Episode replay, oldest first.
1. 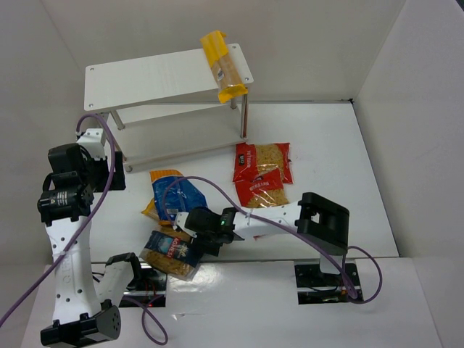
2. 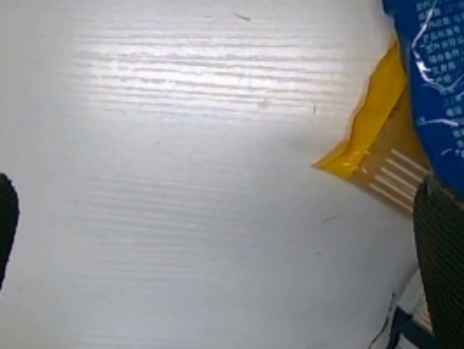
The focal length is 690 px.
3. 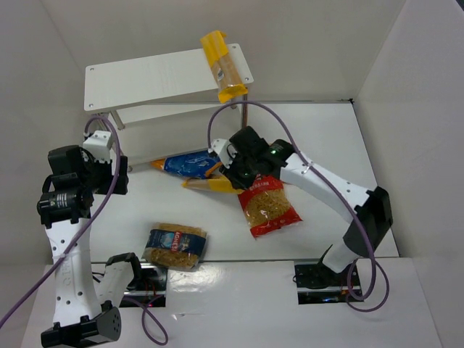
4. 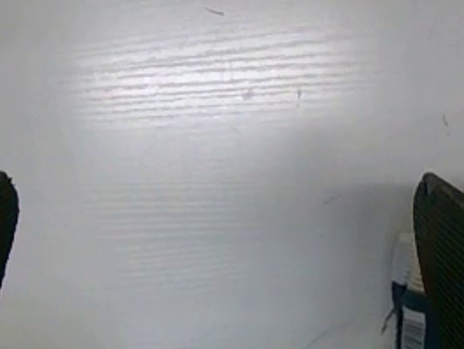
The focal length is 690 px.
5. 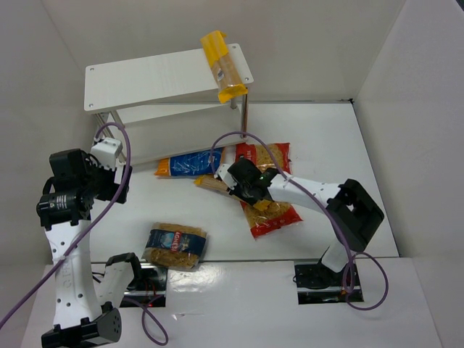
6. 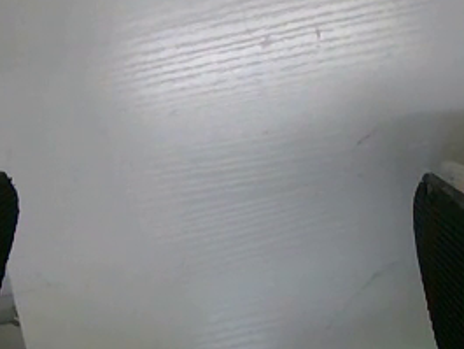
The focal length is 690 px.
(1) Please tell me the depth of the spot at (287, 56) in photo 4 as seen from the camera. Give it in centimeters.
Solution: 39.7 cm.
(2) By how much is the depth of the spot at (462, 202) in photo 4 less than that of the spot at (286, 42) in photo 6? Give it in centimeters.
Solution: 25.7 cm.
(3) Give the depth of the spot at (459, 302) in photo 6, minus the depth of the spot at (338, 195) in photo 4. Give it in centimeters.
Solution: -28.3 cm.
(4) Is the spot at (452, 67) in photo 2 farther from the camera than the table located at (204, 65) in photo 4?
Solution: No.
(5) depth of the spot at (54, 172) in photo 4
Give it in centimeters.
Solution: 41.8 cm.
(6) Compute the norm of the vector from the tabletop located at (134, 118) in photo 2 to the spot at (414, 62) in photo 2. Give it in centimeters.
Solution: 16.6 cm.
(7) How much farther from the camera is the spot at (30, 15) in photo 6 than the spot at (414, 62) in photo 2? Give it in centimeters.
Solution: 6.5 cm.
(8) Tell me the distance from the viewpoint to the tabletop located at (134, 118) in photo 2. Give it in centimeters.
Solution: 41.1 cm.
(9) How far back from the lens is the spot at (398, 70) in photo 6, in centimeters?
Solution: 37.5 cm.
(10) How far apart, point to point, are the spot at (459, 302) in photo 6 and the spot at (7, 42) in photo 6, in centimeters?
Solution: 36.0 cm.
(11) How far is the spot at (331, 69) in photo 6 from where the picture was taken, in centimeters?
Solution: 38.2 cm.
